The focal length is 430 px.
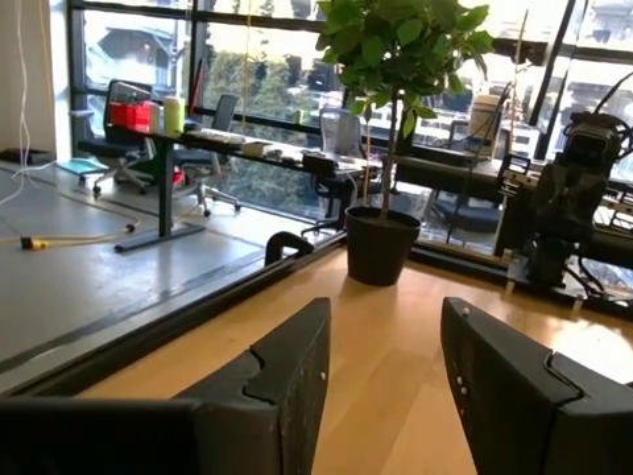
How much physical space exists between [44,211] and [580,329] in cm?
414.3

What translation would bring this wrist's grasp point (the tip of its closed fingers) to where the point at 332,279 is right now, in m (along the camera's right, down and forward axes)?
(0.008, 0.045, 0.562)

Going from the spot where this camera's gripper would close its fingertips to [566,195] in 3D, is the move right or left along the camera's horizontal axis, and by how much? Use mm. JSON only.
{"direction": "right", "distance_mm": 291}

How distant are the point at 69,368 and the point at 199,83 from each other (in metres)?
4.165

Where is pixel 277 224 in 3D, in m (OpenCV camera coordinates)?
(-0.362, -0.120, 4.145)

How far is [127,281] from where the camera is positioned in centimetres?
269.4

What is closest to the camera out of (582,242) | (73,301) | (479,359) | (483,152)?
(479,359)

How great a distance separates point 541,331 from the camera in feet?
1.893

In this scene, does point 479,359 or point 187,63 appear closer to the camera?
point 479,359

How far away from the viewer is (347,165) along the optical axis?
231.6 cm

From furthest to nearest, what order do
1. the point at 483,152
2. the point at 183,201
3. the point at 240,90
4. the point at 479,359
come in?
the point at 183,201, the point at 240,90, the point at 483,152, the point at 479,359

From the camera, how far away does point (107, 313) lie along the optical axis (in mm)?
2294

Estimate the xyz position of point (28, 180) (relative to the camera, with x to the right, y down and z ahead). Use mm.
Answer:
(-2965, -593, 4638)

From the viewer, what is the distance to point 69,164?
5.192m

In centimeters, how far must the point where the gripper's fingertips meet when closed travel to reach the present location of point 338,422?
28.4

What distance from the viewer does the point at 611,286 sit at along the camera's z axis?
2.344 feet

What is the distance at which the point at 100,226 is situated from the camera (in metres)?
3.608

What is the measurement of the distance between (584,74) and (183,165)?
353.9 cm

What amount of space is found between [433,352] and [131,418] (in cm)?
49.2

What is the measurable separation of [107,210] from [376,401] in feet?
13.630

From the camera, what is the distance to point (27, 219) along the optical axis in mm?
3518

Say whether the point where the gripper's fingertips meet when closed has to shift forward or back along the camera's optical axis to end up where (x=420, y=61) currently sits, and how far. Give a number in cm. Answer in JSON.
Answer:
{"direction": "forward", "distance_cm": 40.6}

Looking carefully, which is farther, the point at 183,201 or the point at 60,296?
the point at 183,201

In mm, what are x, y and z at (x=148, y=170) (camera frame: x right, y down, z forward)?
(-1743, -696, 4609)

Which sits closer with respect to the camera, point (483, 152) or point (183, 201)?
point (483, 152)

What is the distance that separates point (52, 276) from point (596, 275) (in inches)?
110.94

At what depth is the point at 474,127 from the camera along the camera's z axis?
1501 millimetres
